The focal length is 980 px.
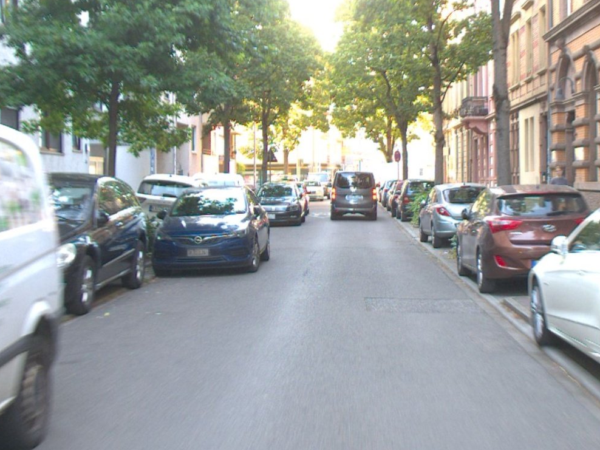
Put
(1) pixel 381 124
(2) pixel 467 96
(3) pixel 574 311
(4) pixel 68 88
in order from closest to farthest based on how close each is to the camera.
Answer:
(3) pixel 574 311 < (4) pixel 68 88 < (2) pixel 467 96 < (1) pixel 381 124

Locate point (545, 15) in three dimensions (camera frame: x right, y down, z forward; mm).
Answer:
(8593, -7008, 33634)

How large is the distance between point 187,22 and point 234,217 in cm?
329

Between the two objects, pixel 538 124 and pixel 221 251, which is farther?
pixel 538 124

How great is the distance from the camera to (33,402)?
19.1ft

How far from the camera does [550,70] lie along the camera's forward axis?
104ft

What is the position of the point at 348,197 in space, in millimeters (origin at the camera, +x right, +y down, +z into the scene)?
(1898, -1040, 38122)

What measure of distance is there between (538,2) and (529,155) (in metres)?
5.63

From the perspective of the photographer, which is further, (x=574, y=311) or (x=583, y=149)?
(x=583, y=149)

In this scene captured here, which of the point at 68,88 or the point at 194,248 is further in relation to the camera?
the point at 68,88

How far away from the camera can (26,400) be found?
19.3 feet

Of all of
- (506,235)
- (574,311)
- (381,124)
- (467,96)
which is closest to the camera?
(574,311)

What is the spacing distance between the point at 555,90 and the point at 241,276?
18.0m

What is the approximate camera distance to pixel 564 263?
330 inches

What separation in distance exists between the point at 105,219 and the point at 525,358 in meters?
6.63

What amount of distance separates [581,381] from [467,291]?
247 inches

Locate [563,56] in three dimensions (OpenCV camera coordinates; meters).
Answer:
(8.20, -4.98, 29.81)

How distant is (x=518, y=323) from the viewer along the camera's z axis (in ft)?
35.3

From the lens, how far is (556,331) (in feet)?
30.1

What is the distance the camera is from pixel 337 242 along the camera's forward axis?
25413mm

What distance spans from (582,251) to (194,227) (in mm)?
9764

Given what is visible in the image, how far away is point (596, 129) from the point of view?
27.4m

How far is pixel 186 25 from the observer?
16.5 meters
